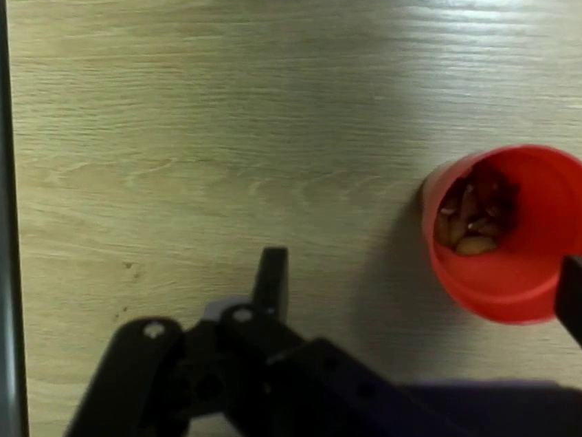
(1) How big is the depth gap between the spot at pixel (264, 299) and the spot at pixel (423, 401)?
Solution: 3.9 cm
(2) Say the depth of the spot at pixel (280, 82).
Solution: 30.3 cm
(3) Give me the depth of the spot at pixel (298, 191).
Solution: 31.1 cm
